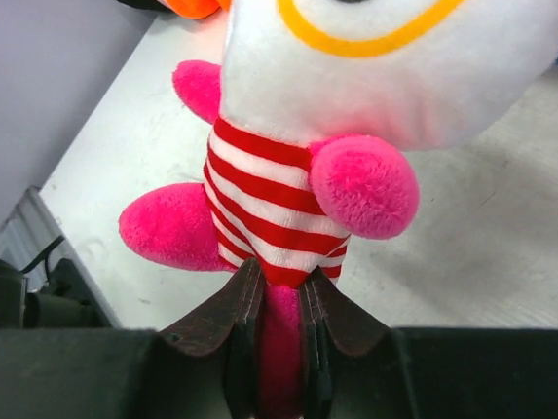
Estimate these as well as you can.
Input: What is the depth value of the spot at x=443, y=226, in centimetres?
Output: 27.0 cm or so.
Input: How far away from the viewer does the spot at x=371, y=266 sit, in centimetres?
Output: 28.8 cm from the camera.
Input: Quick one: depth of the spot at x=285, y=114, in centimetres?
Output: Maybe 11.0 cm.
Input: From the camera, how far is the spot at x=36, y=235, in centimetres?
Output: About 54.6 cm from the camera.
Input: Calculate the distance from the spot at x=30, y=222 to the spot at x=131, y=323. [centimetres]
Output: Roughly 29.3 cm.
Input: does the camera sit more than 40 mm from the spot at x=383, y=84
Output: Yes
